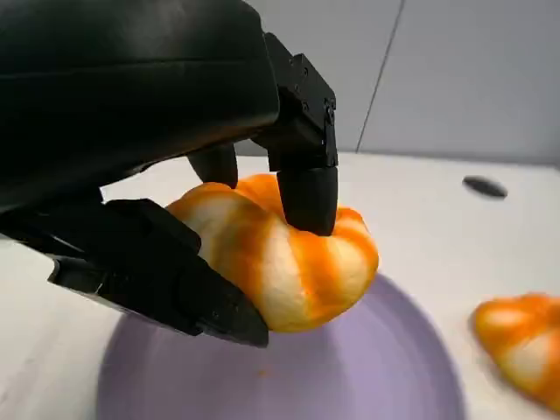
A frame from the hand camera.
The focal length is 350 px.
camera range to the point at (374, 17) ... 361 millimeters
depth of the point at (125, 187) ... 337 millimeters
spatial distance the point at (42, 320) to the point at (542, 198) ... 526 millimeters
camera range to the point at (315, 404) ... 189 millimeters
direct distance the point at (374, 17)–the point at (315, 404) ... 365 millimeters
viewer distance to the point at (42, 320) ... 211 millimeters
